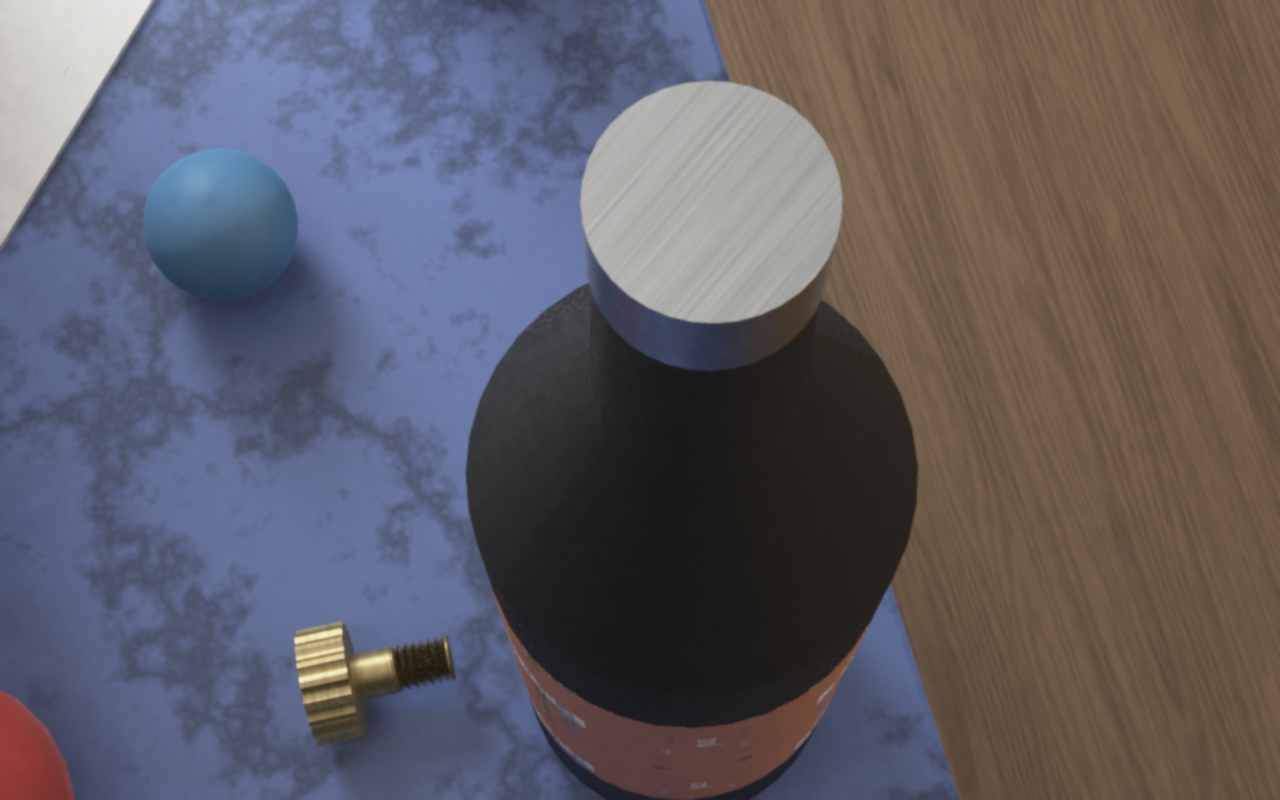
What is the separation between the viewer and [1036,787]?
1.26 metres

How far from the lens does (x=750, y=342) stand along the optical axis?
239mm

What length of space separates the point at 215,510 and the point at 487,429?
0.22 meters

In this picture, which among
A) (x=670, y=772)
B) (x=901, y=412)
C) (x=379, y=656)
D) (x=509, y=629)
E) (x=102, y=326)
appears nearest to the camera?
(x=901, y=412)

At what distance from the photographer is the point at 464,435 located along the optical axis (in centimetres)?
54.1

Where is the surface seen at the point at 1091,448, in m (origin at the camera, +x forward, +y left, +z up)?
(1.326, -0.292, -0.031)

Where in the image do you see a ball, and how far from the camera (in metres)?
(220, 224), 0.518 metres

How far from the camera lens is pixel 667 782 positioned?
444mm

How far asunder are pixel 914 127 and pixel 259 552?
3.074 feet

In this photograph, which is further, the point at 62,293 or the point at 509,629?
the point at 62,293

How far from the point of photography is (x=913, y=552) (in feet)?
4.28

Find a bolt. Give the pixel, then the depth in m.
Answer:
[358,677], 0.501 m

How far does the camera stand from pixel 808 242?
23.3 centimetres

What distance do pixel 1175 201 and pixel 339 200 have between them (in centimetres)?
93.2

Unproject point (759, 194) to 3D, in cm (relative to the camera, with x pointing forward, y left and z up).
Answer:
(23.5, -1.4, 2.4)

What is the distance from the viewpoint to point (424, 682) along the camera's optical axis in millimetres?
507

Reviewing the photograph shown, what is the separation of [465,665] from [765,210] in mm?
307

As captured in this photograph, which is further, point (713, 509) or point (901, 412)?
point (901, 412)

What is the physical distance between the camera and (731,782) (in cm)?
45.6
